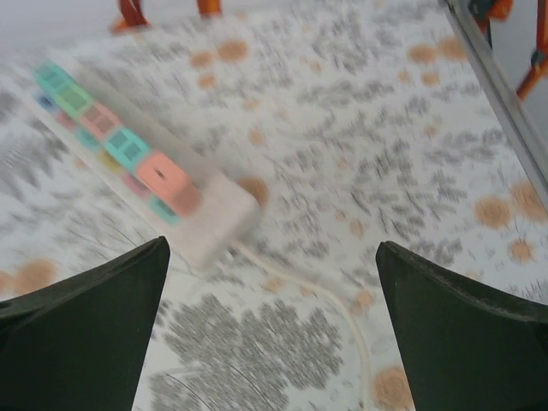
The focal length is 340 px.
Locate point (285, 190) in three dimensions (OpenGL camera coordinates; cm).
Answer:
(1.0, 1.3, -32.7)

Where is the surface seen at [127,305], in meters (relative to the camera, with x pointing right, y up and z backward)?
(-0.048, -0.033, -0.109)

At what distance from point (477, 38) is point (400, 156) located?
20.4 centimetres

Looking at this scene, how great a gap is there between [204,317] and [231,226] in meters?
0.08

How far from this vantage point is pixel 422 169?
1.056ft

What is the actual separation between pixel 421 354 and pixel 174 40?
0.46 m

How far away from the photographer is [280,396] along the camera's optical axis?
25.4 cm

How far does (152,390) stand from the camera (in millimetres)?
264

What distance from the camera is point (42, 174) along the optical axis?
0.37 meters

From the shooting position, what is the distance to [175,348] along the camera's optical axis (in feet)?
0.91

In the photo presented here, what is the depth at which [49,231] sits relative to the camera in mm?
336

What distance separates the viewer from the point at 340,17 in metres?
0.42

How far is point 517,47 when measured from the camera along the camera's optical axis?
0.37 m

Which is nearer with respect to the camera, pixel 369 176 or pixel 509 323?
pixel 509 323

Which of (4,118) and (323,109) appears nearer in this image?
(323,109)

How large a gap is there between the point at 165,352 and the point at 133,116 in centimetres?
26.0

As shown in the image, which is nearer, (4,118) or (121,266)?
(121,266)
